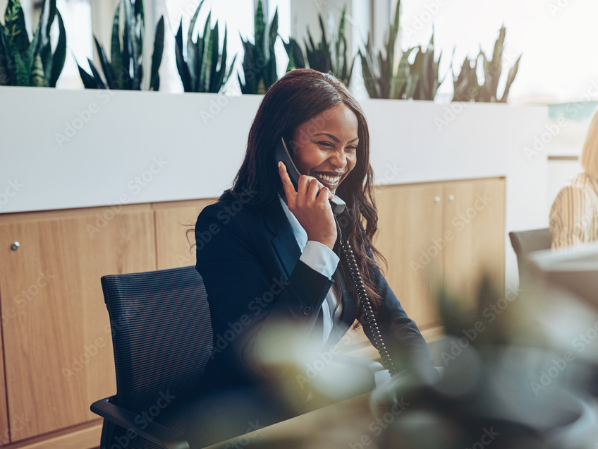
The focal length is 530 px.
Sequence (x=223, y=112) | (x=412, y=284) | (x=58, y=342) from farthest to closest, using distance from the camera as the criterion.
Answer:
(x=412, y=284) > (x=223, y=112) > (x=58, y=342)

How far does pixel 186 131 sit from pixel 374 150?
99 centimetres

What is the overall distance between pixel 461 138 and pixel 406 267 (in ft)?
2.68

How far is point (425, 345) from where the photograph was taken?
110cm

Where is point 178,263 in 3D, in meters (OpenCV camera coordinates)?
(-0.50, 0.16, 2.19)

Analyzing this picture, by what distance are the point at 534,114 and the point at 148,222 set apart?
2581mm

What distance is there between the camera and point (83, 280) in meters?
1.96

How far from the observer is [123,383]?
115cm

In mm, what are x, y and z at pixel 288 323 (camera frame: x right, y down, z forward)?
(-21, 189, 1005)

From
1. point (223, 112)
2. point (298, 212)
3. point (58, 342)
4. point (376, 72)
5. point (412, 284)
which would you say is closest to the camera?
point (298, 212)

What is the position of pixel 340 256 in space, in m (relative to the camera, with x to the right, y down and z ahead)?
(0.10, 0.07, 1.23)

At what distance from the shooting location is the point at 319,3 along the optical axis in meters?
3.87

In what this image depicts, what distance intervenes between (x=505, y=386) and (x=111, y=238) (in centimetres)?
175

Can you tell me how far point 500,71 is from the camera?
3231mm

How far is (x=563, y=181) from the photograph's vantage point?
3.66 metres

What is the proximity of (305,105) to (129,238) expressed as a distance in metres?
1.18

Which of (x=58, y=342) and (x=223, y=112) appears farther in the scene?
(x=223, y=112)

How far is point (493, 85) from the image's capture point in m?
3.22

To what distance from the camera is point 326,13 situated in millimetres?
3893

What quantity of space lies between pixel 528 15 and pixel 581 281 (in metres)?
3.59

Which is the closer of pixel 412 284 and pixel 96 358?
pixel 96 358

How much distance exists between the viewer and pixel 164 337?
1.23m

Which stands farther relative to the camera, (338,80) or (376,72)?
(376,72)
